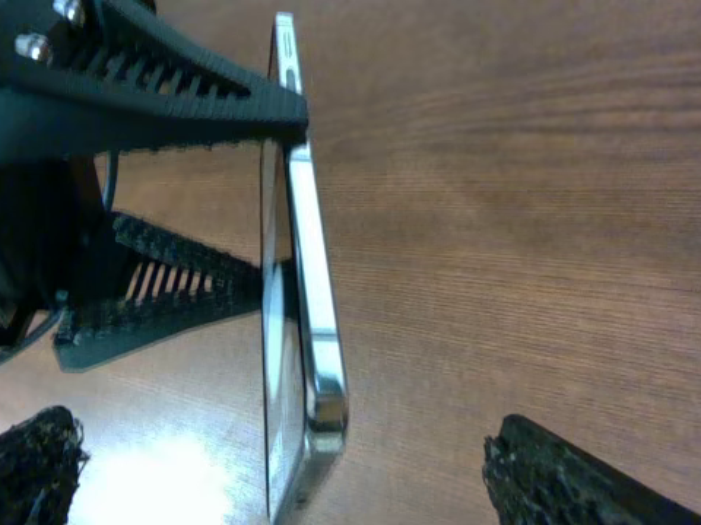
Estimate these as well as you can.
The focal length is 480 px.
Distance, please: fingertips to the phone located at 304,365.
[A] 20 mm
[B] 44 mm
A
